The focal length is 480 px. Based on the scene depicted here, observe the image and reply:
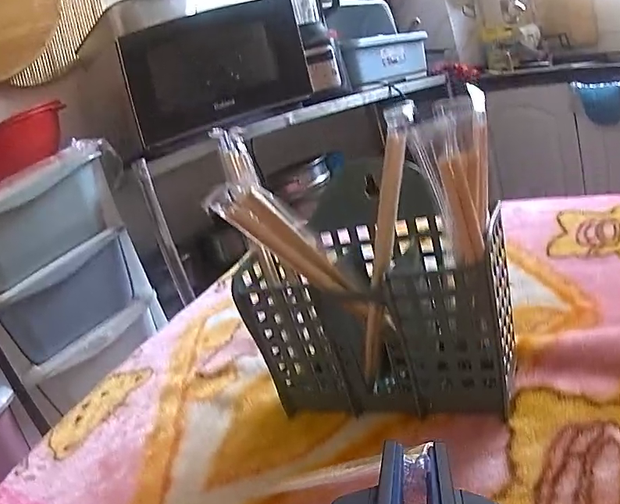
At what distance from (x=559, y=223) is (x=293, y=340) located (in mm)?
397

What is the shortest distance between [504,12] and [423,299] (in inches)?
70.24

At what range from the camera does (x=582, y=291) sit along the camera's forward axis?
0.378 meters

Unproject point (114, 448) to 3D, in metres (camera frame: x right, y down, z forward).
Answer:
(-0.193, 0.171, 0.400)

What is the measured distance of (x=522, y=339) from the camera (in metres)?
0.335

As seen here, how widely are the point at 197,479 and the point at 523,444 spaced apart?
9.09 inches

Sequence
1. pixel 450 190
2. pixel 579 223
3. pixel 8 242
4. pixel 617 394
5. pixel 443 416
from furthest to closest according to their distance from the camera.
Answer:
pixel 8 242 → pixel 579 223 → pixel 443 416 → pixel 617 394 → pixel 450 190

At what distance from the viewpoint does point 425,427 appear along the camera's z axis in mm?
291

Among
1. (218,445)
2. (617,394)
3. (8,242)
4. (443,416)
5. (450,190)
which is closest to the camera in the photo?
(450,190)

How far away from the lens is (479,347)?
266 mm

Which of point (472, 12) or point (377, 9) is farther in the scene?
point (472, 12)

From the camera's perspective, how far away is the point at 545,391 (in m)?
0.279

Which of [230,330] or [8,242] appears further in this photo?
[8,242]

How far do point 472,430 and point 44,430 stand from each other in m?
0.922

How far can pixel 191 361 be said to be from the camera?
514mm

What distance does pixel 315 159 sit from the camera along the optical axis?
4.075 feet

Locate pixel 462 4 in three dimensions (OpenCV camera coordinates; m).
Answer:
(0.593, -1.115, 1.834)

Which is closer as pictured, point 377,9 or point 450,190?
point 450,190

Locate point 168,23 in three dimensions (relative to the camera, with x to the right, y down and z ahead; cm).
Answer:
(-31.8, -48.9, 90.8)

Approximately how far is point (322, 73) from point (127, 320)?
0.805 metres

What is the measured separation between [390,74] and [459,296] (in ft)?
4.587

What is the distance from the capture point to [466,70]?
5.104 ft

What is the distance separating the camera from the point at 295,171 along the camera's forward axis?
1.242 metres
